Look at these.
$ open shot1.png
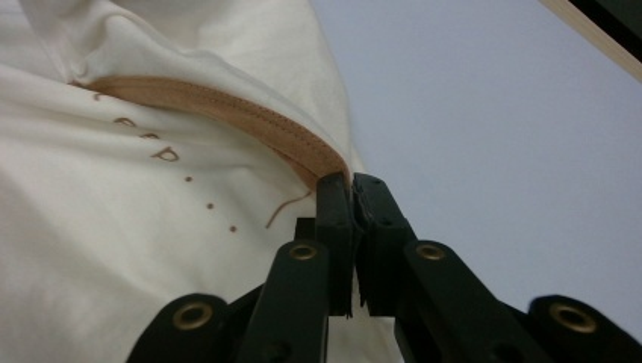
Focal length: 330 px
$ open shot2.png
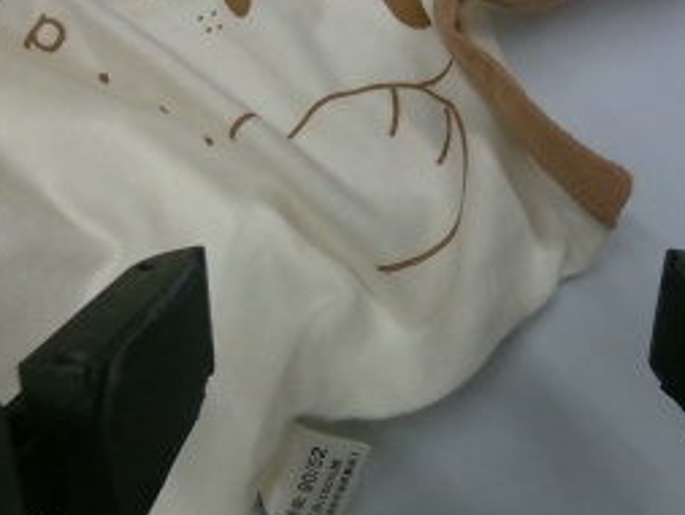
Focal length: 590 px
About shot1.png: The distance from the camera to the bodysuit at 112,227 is 3.9 in.
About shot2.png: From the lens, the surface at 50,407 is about 2.5 in away.
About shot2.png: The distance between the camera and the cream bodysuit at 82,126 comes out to 5.5 in.
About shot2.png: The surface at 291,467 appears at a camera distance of 4.7 in.
